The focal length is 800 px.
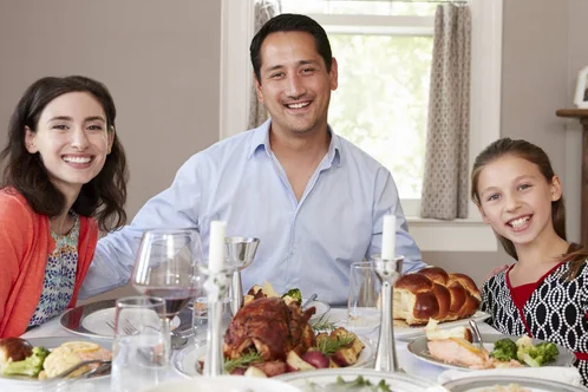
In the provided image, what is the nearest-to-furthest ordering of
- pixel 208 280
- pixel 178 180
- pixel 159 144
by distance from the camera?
1. pixel 208 280
2. pixel 178 180
3. pixel 159 144

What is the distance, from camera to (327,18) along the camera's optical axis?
4.41m

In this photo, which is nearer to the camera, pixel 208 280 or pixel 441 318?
pixel 208 280

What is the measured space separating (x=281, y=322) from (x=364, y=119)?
3394 mm

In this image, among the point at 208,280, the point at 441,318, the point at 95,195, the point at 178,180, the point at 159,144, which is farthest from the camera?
the point at 159,144

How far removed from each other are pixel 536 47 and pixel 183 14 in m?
1.97

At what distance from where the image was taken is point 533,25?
448cm

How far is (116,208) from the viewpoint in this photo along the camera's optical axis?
223 centimetres

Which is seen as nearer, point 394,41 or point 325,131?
point 325,131

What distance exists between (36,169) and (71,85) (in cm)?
23

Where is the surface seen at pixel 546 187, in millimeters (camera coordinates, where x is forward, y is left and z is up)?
(2148, -674, 24)

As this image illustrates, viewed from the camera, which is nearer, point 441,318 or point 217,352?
point 217,352

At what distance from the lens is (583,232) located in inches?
175

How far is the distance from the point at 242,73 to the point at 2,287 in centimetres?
272

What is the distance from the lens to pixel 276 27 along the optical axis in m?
2.57

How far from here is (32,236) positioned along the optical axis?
6.02 feet

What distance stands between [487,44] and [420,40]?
1.21ft

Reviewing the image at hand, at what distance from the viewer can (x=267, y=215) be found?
2501 millimetres

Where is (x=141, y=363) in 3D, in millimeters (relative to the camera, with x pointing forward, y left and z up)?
(1117, 213, -232)

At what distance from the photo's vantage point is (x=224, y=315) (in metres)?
1.46

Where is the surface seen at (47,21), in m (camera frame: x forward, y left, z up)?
(4.24, 1.31, 0.93)

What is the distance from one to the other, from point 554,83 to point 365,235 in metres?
2.47

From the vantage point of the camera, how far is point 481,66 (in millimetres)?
4433
